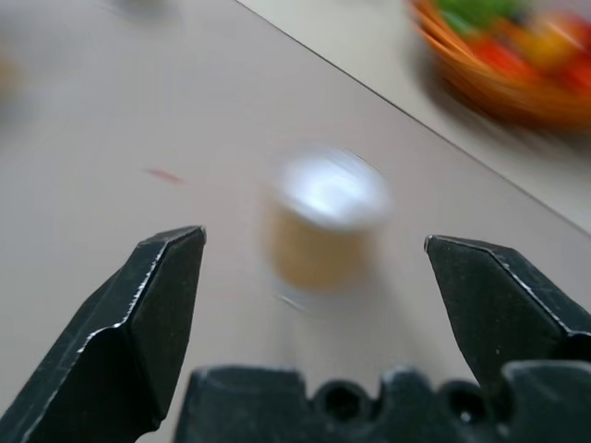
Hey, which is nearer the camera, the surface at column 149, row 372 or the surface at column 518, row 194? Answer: The surface at column 149, row 372
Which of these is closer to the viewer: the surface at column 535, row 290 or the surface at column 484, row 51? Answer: The surface at column 535, row 290
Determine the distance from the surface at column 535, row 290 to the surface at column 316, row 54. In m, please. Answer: 0.395 m
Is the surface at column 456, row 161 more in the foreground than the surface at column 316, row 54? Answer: Yes
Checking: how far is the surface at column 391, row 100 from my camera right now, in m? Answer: 0.364 m
